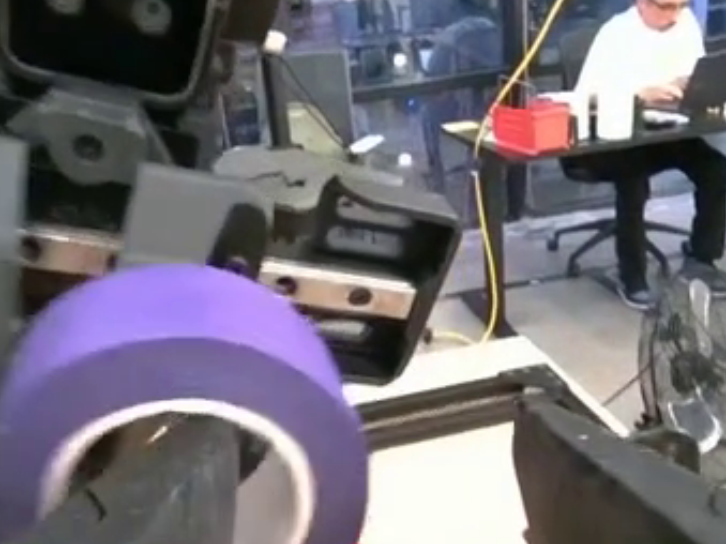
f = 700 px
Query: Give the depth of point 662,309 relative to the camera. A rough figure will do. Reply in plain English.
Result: Point 662,309 sits 190 centimeters from the camera.
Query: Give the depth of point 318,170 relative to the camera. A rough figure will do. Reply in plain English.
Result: Point 318,170 sits 18 centimeters from the camera.
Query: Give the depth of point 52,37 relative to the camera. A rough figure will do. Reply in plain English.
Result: Point 52,37 sits 15 centimeters from the camera.
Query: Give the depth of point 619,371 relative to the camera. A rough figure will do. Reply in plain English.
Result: Point 619,371 sits 256 centimeters from the camera.
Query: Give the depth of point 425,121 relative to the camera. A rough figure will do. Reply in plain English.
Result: Point 425,121 sits 401 centimeters from the camera.
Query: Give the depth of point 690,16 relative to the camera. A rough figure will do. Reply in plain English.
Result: Point 690,16 sits 308 centimeters from the camera.
